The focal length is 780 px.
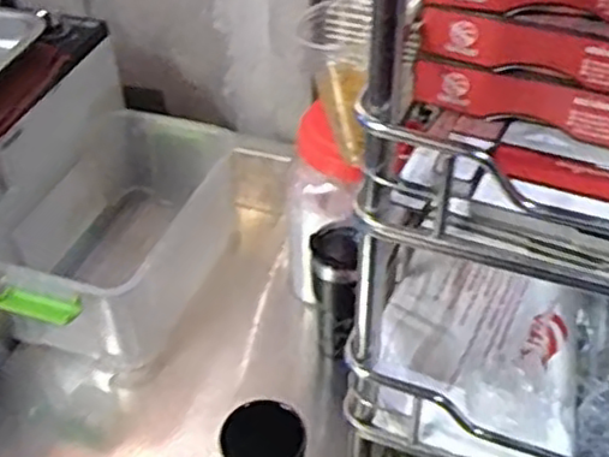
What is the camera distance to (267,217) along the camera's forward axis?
1.12 m

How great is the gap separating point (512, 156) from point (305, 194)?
0.35 m

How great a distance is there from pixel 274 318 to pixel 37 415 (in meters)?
0.30

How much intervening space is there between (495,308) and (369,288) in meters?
0.26

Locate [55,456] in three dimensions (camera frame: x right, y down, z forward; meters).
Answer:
(-0.272, 0.249, 0.860)

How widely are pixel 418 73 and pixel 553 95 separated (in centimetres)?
10.9

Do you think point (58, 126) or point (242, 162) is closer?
point (58, 126)

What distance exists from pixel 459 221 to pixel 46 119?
60.6 centimetres

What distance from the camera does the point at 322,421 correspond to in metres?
0.98

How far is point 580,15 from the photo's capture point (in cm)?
56.4

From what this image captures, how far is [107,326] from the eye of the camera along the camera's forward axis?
0.96 meters

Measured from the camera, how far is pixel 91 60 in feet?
3.42

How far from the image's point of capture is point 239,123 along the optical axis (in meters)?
1.17

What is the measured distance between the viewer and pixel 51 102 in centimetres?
96.7

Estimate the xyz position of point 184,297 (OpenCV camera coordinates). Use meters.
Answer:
(-0.159, 0.091, 1.033)

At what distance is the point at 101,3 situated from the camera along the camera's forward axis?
3.734 feet

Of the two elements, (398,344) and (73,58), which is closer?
(398,344)

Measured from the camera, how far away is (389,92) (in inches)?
19.92

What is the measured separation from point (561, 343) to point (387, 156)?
312 millimetres

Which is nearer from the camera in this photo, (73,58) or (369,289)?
(369,289)

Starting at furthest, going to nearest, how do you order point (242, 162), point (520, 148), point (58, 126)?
point (242, 162), point (58, 126), point (520, 148)

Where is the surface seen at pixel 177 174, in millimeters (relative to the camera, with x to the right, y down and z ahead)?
(-194, -81, 1190)

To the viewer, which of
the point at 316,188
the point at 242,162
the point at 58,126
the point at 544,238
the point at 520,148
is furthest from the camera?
the point at 242,162
